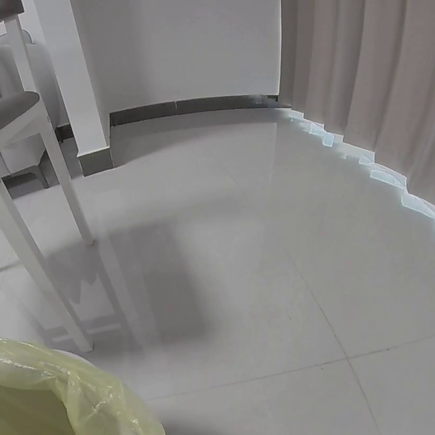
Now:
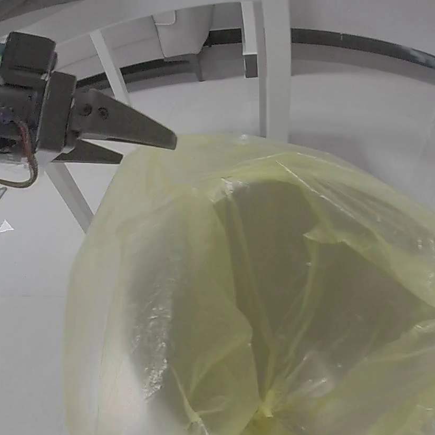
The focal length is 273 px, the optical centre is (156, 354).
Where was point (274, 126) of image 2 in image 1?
[40, 285]
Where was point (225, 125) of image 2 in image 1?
[59, 238]
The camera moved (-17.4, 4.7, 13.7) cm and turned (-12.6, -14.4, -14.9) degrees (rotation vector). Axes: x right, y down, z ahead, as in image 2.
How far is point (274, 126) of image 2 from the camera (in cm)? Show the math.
Match in image 1: (40, 285)
Lens distortion: too large to triangulate
Depth ≈ 24.6 cm
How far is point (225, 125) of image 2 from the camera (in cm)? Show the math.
Match in image 1: (59, 238)
Lens distortion: too large to triangulate
Depth ≈ 60.0 cm
